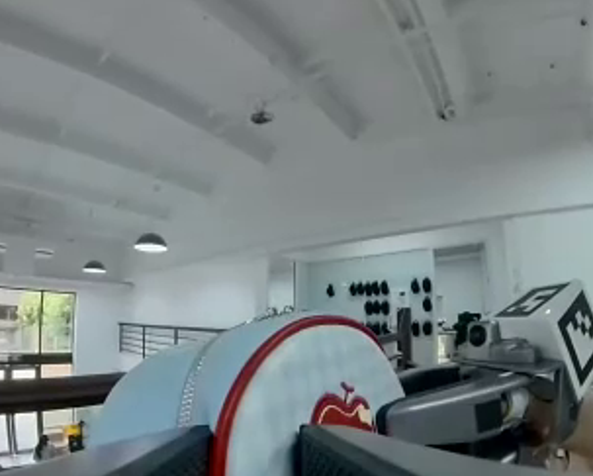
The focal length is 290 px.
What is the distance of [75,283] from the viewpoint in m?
4.998

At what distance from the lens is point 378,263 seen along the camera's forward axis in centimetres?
507.0

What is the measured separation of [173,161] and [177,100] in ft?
4.043

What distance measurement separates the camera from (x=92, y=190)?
4.079 meters

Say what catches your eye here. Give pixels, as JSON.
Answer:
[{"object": "red-piped fabric", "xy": [265, 428]}]

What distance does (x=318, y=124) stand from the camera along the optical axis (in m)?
3.543

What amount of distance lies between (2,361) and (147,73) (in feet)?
19.588

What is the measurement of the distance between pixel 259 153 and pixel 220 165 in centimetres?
70.8

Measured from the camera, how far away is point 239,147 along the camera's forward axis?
12.142ft

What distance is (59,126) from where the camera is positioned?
2.904 m

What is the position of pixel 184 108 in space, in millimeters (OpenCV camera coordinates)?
(-1209, -1473, 3083)

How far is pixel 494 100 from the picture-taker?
2.924 metres

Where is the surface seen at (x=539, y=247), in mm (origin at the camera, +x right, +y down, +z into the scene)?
(2811, 31, 2966)

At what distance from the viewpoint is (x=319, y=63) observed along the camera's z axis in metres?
2.683

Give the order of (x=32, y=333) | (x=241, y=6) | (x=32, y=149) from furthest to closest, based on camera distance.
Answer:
(x=32, y=333) > (x=32, y=149) > (x=241, y=6)

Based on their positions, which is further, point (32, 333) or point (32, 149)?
point (32, 333)

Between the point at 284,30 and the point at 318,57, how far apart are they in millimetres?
428

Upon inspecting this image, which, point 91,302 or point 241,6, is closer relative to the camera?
point 241,6
